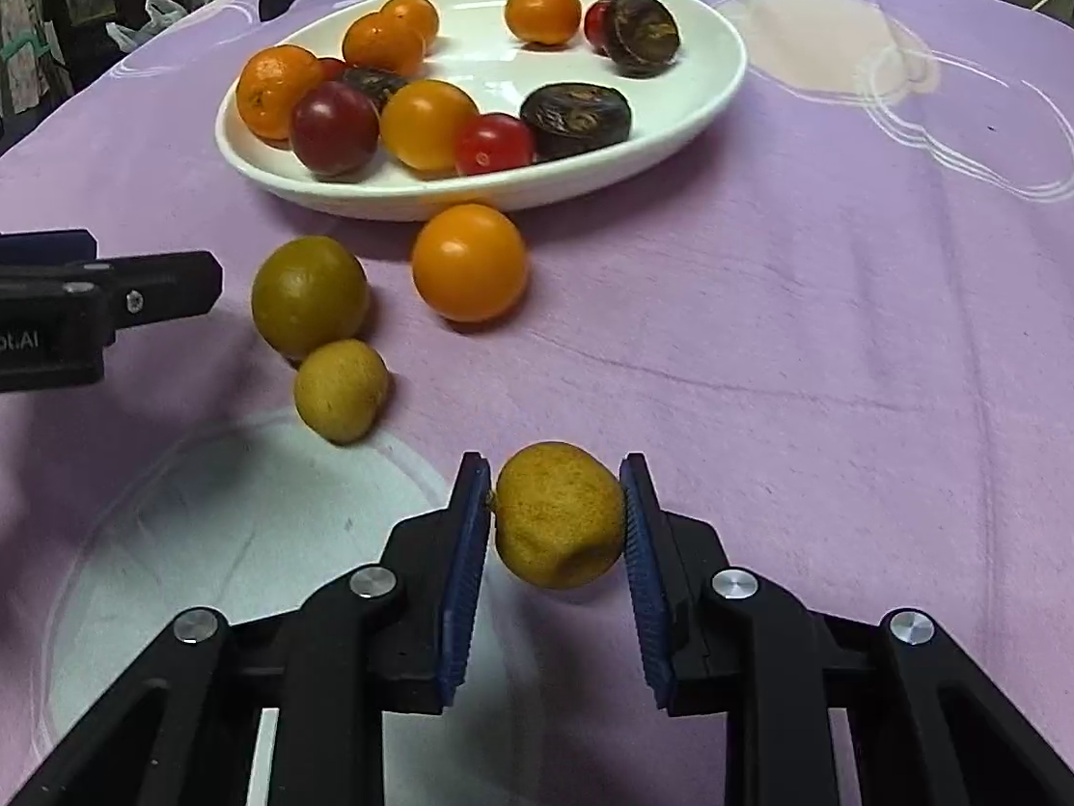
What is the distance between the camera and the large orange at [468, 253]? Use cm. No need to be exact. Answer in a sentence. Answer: The large orange at [468, 253] lies at roughly 17 cm from the camera.
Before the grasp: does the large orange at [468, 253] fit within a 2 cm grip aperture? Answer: No.
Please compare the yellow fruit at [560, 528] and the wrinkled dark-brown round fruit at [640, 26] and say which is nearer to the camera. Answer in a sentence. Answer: Looking at the yellow fruit at [560, 528] and the wrinkled dark-brown round fruit at [640, 26], what sits nearer the lens is the yellow fruit.
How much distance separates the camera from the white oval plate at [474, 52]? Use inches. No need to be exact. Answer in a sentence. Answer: In this image, the depth of the white oval plate at [474, 52] is roughly 12 in.
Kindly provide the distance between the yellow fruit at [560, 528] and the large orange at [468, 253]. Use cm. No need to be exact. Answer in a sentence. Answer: A straight line from the yellow fruit at [560, 528] to the large orange at [468, 253] would be 9 cm long.
